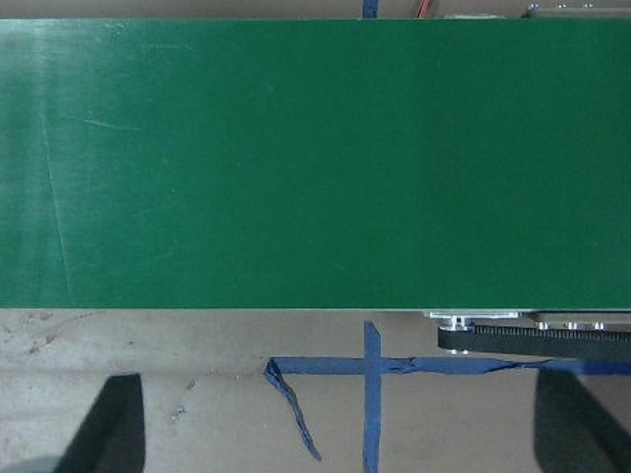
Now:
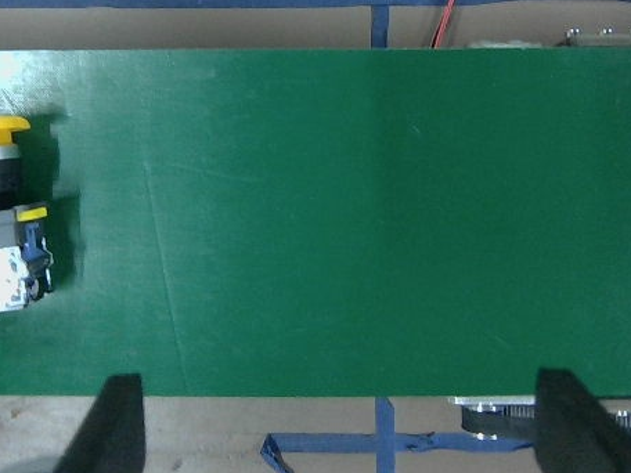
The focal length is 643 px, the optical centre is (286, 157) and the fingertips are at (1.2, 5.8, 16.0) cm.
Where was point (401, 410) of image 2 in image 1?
[387, 338]
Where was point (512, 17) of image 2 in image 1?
out of view
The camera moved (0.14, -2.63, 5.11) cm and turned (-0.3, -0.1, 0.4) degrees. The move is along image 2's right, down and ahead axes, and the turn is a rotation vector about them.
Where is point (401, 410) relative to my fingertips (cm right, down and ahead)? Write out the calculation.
In image 1: (387, 338)
Lens distortion: small
Without the rotation = (387, 338) rotated by (0.3, 0.1, -0.4) degrees = (389, 334)
Parallax in y = 334 − 410 = -76 px
Pixels from centre = 334 − 157 = 177 px
Depth = (focal length × move down − pixels from centre × move ahead) ÷ parallax = (643 × (-2.63) − 177 × 5.11) ÷ (-76) = (-1691.09 − 904.47) ÷ (-76) = -2595.56 ÷ (-76) = 34.2 cm
Right of the camera = (x − centre x) × depth ÷ focal length = (401 − 286) × 34.2 ÷ 643 = 6.1 cm
Down from the camera = (y − centre y) × depth ÷ focal length = (410 − 157) × 34.2 ÷ 643 = 13.5 cm
From the fingertips = (right, down, depth) − fingertips = (6.1, 13.5, 34.2) − (1.2, 5.8, 16.0) = (4.9, 7.7, 18.2) cm
If I closed now, would that point be between the fingertips? no
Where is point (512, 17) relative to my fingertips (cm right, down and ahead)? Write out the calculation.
In image 1: out of view, so can't triangulate
Depth ≈ 35.3 cm
Right of the camera = (x − centre x) × depth ÷ focal length = (512 − 286) × 35.3 ÷ 643 = 12.4 cm
Down from the camera = (y − centre y) × depth ÷ focal length = (17 − 157) × 35.3 ÷ 643 = -7.7 cm
From the fingertips = (right, down, depth) − fingertips = (12.4, -7.7, 35.3) − (1.2, 5.8, 16.0) = (11.2, -13.5, 19.3) cm
If I closed now, would that point be between the fingertips? no
